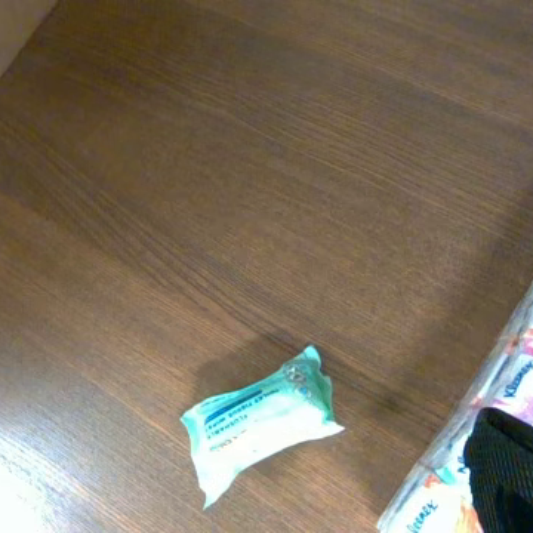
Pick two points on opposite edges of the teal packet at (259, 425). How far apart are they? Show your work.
Real size ≈ 11.3 cm
Opposite edges: (192, 460), (331, 389)
Size in the image = sqrt((331 - 192)^2 + (460 - 389)^2) = 156 px
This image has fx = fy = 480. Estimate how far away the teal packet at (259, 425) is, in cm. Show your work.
Distance from the camera = focal length * real size / size in the image = 480 * 11.3 / 156 = 34.8 cm
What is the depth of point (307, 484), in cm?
36.2
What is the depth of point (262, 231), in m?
0.425
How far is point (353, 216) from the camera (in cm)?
41.5
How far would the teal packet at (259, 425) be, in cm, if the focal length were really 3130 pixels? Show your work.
Distance from the camera = focal length * real size / size in the image = 3130 * 11.3 / 156 = 226.7 cm
